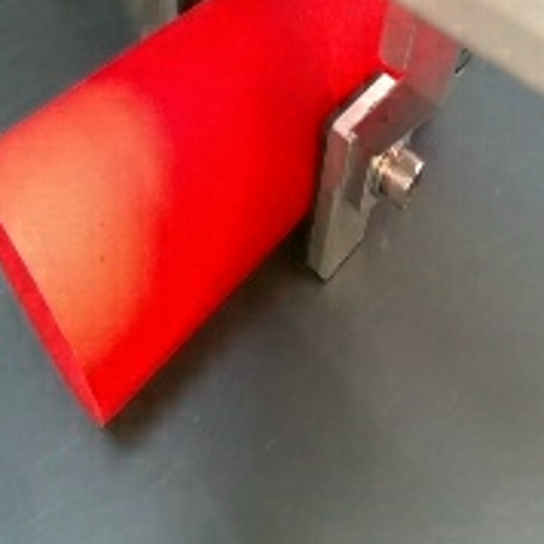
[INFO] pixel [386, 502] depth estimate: 4 inches.
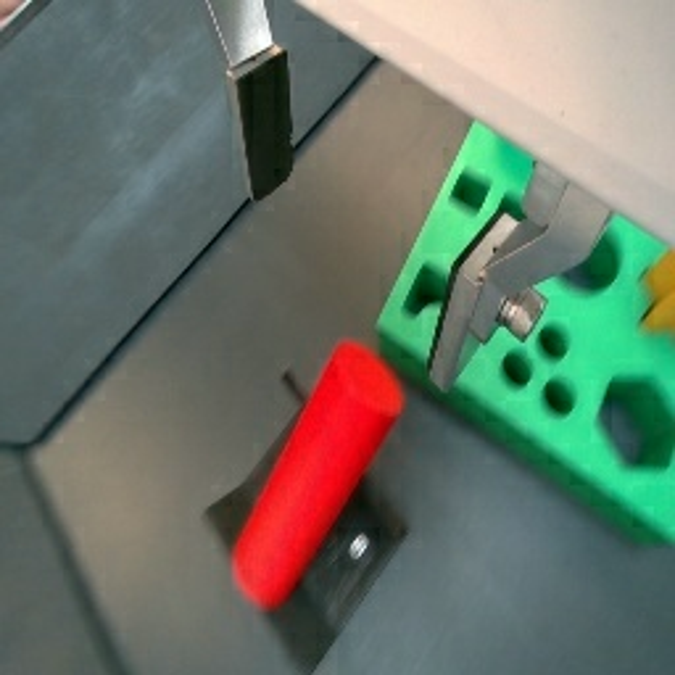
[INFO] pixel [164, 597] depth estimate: 14 inches.
